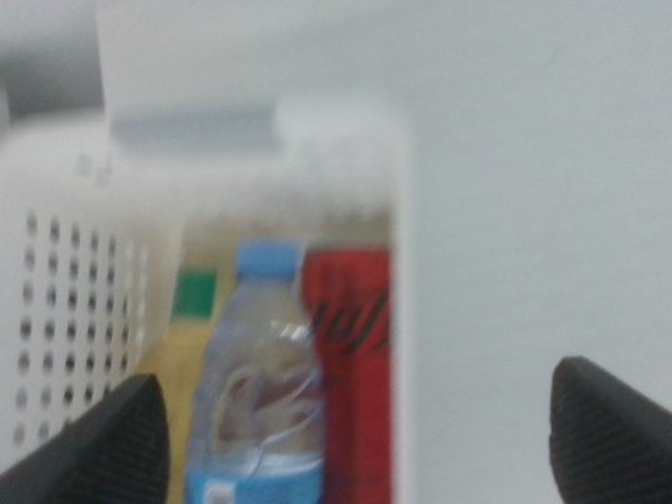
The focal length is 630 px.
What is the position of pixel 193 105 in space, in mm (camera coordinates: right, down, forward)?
(-95, -98, 427)

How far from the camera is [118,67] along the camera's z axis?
444mm

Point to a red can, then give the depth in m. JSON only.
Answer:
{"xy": [354, 352], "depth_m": 0.301}

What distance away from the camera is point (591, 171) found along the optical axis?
1.187ft

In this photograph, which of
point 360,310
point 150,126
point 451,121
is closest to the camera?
point 150,126

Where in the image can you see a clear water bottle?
[263,385]

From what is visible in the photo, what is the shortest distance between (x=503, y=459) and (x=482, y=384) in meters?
0.041

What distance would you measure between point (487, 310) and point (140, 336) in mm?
203

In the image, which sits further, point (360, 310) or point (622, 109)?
point (622, 109)

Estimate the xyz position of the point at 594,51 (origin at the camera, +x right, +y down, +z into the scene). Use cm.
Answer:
(15.2, -11.8, 37.2)

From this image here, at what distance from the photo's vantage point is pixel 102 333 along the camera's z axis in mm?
339

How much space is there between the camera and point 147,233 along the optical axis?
39.8 cm

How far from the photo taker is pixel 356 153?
263 mm

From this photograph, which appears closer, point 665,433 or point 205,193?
point 665,433

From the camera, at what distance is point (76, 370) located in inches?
12.36

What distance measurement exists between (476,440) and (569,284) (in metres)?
0.100

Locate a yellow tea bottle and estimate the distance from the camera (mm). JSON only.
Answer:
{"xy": [186, 329], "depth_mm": 348}

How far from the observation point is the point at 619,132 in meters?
0.362

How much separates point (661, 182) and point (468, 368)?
0.490 ft

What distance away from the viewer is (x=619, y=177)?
14.09 inches
